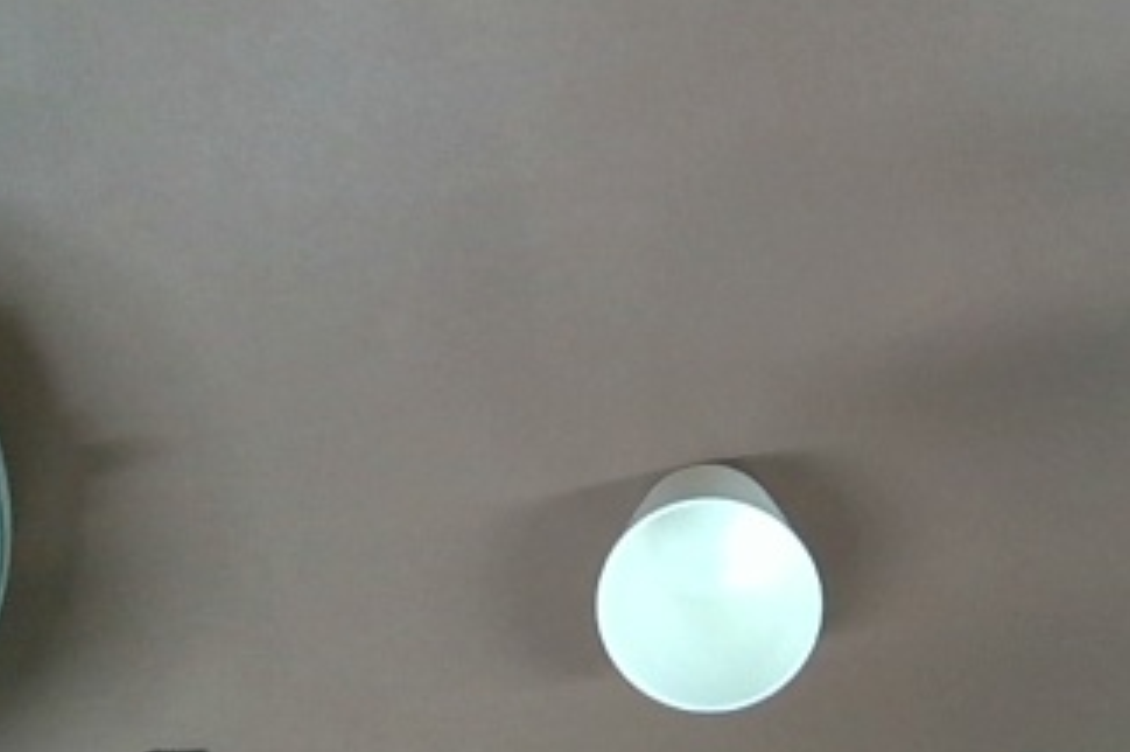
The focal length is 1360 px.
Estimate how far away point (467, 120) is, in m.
0.518
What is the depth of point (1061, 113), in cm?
52.0
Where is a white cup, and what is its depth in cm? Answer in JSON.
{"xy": [708, 592], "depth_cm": 45.9}
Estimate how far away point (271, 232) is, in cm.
52.3
